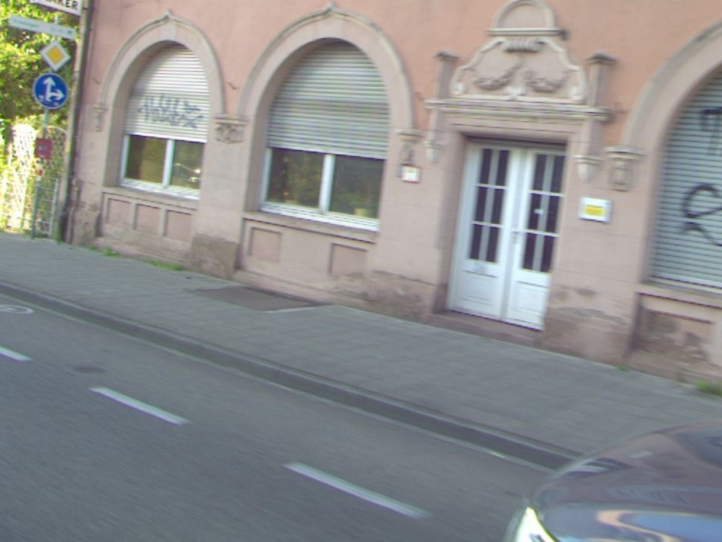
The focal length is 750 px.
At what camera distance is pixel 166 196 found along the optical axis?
523 inches

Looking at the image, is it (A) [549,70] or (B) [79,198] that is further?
(B) [79,198]

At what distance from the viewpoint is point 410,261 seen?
954 cm

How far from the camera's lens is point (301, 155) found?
11.4 metres

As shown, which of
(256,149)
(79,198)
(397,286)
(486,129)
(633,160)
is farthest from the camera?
(79,198)

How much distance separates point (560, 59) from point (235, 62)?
5.51m

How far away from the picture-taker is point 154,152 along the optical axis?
46.9 feet

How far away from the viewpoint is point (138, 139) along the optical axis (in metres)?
14.3

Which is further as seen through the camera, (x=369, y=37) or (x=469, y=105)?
(x=369, y=37)

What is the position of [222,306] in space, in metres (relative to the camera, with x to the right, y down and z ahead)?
(-1.65, 0.40, 9.60)

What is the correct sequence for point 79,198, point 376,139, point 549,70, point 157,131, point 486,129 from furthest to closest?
point 79,198, point 157,131, point 376,139, point 486,129, point 549,70

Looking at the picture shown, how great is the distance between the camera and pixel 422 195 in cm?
940

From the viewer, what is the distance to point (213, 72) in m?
12.1

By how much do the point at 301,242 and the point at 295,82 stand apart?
2321mm

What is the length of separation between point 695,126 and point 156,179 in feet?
31.2

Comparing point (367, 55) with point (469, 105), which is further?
point (367, 55)

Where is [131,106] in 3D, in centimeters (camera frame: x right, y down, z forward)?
(-395, -280, 1390)

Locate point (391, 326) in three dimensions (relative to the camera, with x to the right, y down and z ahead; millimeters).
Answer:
(385, 636, 9089)

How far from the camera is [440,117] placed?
9.17m

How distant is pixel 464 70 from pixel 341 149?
7.99 ft

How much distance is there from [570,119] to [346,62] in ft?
12.4

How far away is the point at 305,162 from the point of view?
11.3 m

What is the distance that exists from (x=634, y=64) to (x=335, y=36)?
4433 millimetres
